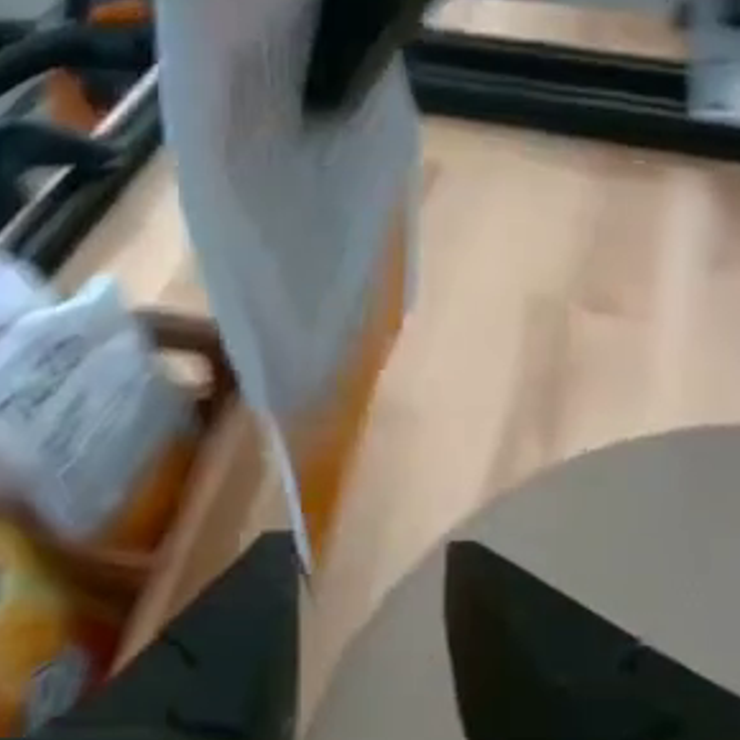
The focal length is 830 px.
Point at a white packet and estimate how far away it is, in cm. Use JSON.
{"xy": [65, 404], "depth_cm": 24.3}
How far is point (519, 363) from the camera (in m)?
0.344
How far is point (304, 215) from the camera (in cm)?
9.6
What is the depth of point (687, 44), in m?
0.520
